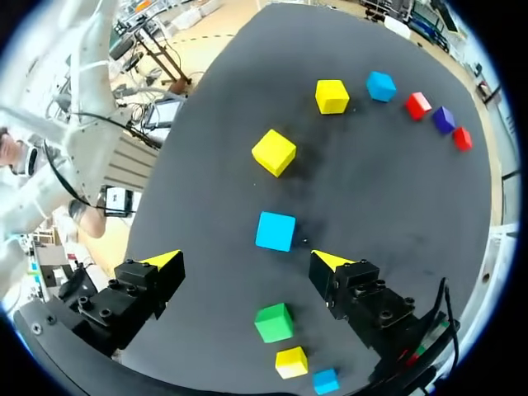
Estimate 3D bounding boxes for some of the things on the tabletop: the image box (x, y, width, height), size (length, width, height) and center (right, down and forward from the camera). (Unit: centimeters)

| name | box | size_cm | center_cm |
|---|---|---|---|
| green cube | [255, 304, 38, 39] | [3.4, 3.2, 3.0] | [1.5, 12.8, 14.6] |
| yellow cube | [315, 80, 35, 35] | [3.5, 3.1, 3.0] | [8.0, -11.4, 16.9] |

